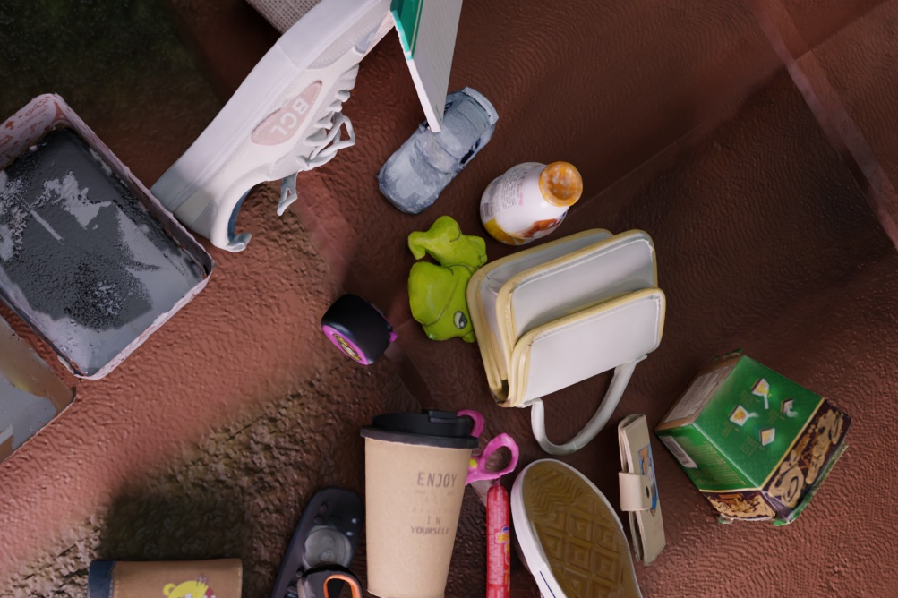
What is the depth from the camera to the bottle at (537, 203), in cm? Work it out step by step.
Opposite edges: (481, 196), (581, 196)
Real size parallel to the image plane ≈ 8.2 cm
Size in the image = 581 - 481 = 100 px
Focal length ≈ 820 px
Distance = focal length * real size / size in the image = 820 * 8.2 / 100 = 67.2 cm
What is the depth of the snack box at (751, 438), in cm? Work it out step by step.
Opposite edges: (679, 397), (816, 491)
Real size parallel to the image plane ≈ 14.3 cm
Size in the image = sqrt((816 - 679)^2 + (491 - 397)^2) = 166 px
Distance = focal length * real size / size in the image = 820 * 14.3 / 166 = 70.6 cm
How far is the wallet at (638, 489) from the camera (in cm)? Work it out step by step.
Opposite edges: (625, 417), (648, 565)
Real size parallel to the image plane ≈ 12.7 cm
Size in the image = sqrt((648 - 625)^2 + (565 - 417)^2) = 150 px
Distance = focal length * real size / size in the image = 820 * 12.7 / 150 = 69.4 cm
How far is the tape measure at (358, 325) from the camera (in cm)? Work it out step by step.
Opposite edges: (331, 304), (384, 353)
Real size parallel to the image plane ≈ 5.7 cm
Size in the image = sqrt((384 - 331)^2 + (353 - 304)^2) = 72 px
Distance = focal length * real size / size in the image = 820 * 5.7 / 72 = 64.9 cm
